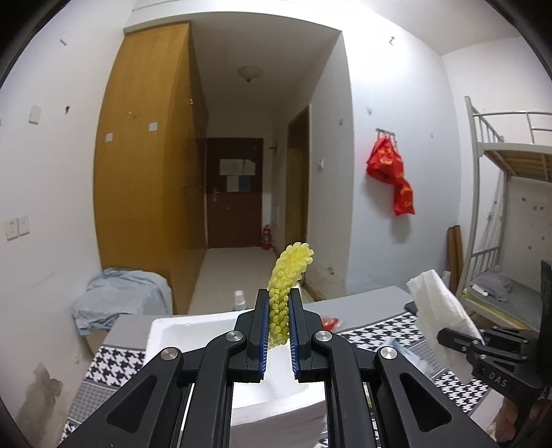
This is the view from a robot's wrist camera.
Input: I want to know how far the spot at pixel [308, 173] is from the spot at pixel [411, 357]. In metres, please. Round it.
Output: 2.1 metres
Input: Please compute the straight-line distance between the spot at pixel [398, 122] and the spot at pixel [359, 82]. In metres, please. Round it.
Output: 0.5 metres
Input: If you stretched a string from the spot at pixel [425, 209] straight to the spot at pixel [236, 208], how long would it be (metres)? Round it.
Output: 3.1 metres
